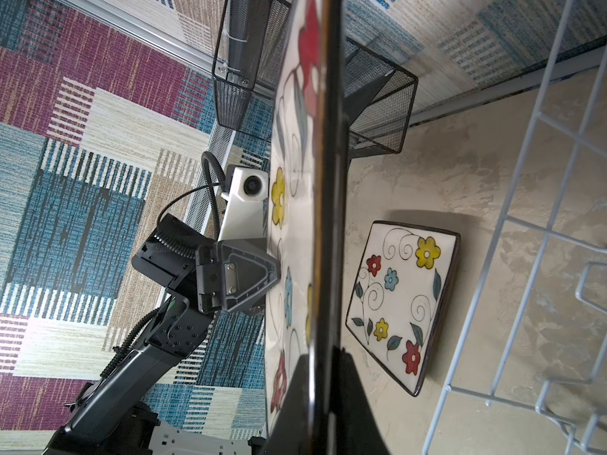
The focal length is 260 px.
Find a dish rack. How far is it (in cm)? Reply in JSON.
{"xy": [566, 424], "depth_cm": 23.3}
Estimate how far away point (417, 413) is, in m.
0.369
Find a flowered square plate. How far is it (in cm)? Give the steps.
Pixel: (404, 278)
Edges: (379, 363), (419, 226)
Apparent span = sqrt((419 - 379)**2 + (363 - 226)**2) = 143 px
Real span ~ 21.5 cm
Depth = focal length * real span / apparent span = 260 * 21.5 / 143 = 39.1 cm
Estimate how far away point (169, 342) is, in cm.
32.7
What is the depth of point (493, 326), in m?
0.308
